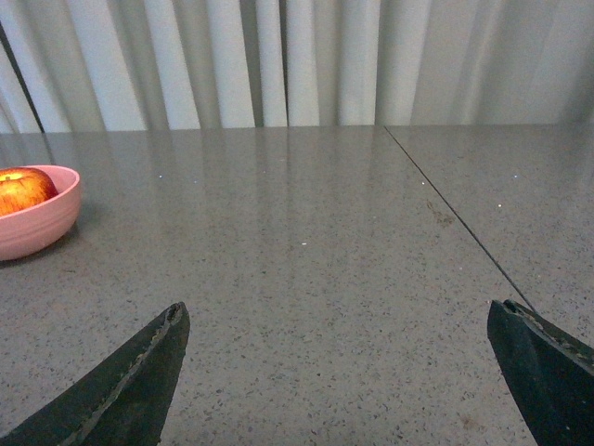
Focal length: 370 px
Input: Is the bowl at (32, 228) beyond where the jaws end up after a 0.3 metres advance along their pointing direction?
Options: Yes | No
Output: No
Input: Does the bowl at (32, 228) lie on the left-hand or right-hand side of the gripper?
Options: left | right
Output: left
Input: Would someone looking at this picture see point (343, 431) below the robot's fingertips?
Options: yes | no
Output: yes
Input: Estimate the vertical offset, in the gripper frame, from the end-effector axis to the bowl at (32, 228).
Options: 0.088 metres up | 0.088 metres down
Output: 0.088 metres down
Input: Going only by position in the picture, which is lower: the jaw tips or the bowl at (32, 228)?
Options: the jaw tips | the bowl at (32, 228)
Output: the jaw tips
